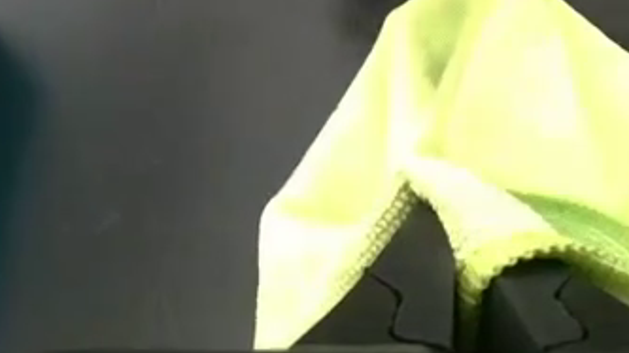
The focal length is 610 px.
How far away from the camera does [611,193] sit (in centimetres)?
21.4

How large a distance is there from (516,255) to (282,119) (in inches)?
7.89

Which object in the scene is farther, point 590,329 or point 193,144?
point 193,144

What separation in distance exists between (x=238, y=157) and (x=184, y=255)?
0.046 m

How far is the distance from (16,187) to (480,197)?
9.60 inches

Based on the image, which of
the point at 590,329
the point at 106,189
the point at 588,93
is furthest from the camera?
the point at 106,189

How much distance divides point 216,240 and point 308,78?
0.084 m

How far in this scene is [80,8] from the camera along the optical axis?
1.108ft

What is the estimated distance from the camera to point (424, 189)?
0.349 ft

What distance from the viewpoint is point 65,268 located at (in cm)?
25.9

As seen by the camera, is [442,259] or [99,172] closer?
[442,259]

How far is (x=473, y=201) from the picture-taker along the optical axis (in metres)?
0.096

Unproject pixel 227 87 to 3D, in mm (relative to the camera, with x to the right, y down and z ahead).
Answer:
(-39, -41, 287)

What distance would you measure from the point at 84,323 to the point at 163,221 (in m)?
0.046

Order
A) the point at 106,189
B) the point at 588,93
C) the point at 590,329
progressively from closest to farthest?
the point at 590,329 < the point at 588,93 < the point at 106,189

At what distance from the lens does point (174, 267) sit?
248 millimetres

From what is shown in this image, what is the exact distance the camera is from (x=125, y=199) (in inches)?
10.61

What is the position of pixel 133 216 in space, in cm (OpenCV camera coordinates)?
(-7.3, 1.6, 26.4)

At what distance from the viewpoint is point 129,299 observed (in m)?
0.246

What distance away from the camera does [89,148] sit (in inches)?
11.32

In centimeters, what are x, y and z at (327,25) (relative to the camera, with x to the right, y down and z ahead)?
(0.7, -7.3, 29.3)

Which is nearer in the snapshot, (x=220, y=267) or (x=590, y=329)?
(x=590, y=329)

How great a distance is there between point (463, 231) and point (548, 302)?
2.3cm
